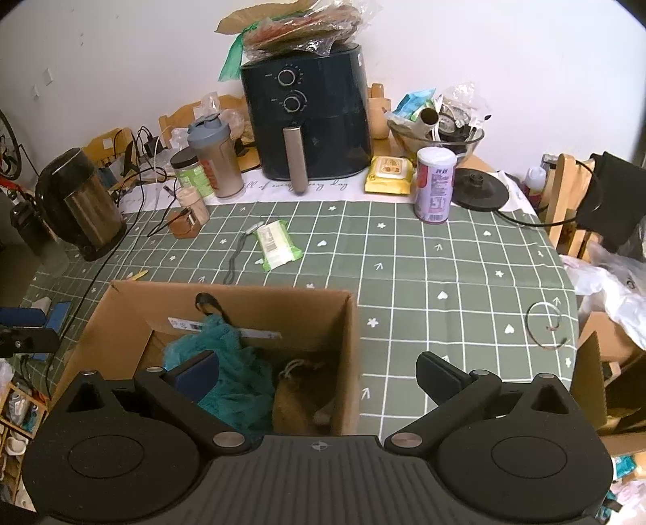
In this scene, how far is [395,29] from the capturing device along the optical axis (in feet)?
1.954

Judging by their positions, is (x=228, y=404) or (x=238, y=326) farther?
(x=238, y=326)

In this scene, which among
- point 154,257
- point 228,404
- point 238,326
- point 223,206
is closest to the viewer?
point 228,404

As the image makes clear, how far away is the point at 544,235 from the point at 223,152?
0.655 m

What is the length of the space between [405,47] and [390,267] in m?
0.665

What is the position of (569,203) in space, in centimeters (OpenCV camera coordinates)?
(48.9, -15.2, 42.8)

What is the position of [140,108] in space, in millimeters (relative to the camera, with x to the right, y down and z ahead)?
(-735, -709, 939)

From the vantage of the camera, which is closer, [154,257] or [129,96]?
[154,257]

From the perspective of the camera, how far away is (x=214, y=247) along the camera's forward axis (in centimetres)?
55.2

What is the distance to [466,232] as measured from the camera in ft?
1.587

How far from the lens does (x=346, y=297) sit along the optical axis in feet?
0.741

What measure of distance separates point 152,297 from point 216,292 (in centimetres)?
8.7

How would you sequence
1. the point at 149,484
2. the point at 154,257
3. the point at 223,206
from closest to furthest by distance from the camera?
1. the point at 149,484
2. the point at 154,257
3. the point at 223,206

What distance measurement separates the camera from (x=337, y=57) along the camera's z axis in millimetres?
438

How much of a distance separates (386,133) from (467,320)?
23.27 inches

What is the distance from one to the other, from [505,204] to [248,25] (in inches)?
24.18

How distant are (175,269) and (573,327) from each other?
0.687 meters

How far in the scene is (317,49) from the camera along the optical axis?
1.329 ft

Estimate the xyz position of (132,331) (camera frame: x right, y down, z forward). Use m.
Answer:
(-0.215, 0.058, 0.299)

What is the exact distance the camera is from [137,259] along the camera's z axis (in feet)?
1.878

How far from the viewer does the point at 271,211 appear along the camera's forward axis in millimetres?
599

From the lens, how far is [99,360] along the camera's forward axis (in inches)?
9.77
